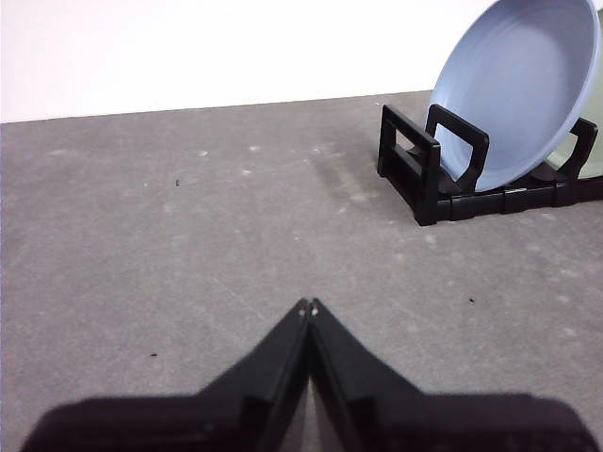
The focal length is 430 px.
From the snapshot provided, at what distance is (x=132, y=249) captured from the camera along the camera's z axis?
1.195 ft

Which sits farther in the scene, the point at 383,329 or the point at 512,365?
the point at 383,329

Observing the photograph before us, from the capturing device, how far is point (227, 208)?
0.421m

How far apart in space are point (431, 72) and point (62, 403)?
2.393ft

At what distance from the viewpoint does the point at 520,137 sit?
1.272ft

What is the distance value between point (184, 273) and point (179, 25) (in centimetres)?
45.6

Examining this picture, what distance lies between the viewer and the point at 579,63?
0.337 metres

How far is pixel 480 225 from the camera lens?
0.388 meters

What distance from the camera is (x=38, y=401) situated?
0.242 meters

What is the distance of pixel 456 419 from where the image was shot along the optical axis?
53 mm

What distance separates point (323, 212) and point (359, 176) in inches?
3.46

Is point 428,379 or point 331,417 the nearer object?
point 331,417

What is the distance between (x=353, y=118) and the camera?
0.648 m

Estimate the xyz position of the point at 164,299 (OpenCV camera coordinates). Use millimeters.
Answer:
(-105, 53, 311)

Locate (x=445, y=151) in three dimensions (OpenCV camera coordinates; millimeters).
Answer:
(143, -79, 450)

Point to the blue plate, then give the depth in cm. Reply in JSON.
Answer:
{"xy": [517, 85], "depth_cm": 40.5}

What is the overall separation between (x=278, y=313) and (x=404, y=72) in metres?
0.588

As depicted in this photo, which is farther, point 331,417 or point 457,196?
point 457,196
